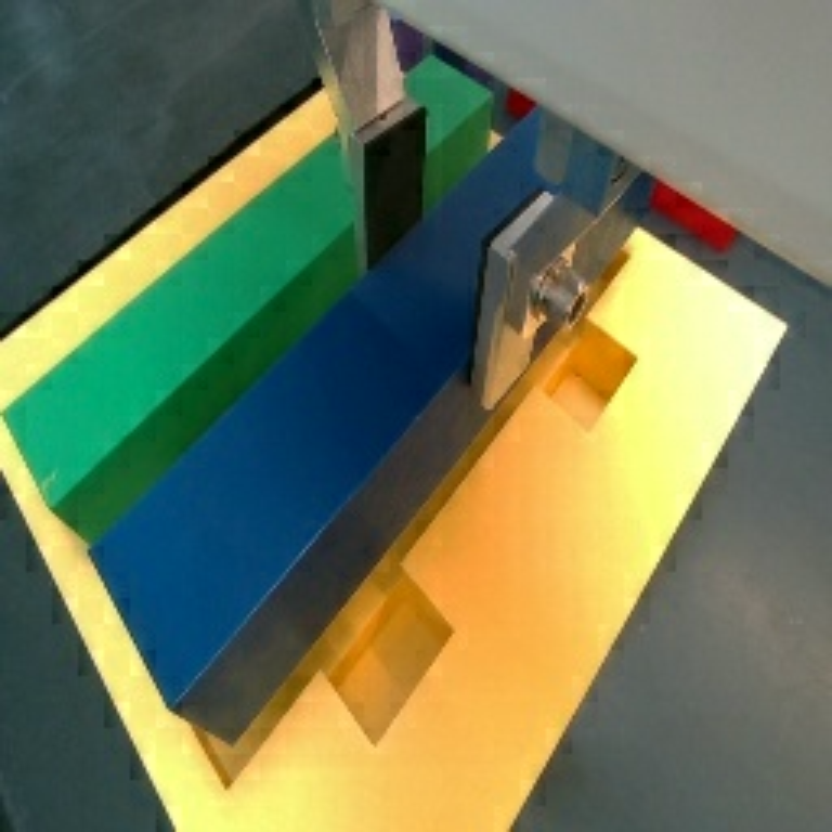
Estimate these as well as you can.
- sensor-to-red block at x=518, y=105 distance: 33.3 cm
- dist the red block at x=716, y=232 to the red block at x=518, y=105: 13.6 cm
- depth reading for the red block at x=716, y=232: 27.6 cm
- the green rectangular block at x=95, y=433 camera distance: 15.3 cm
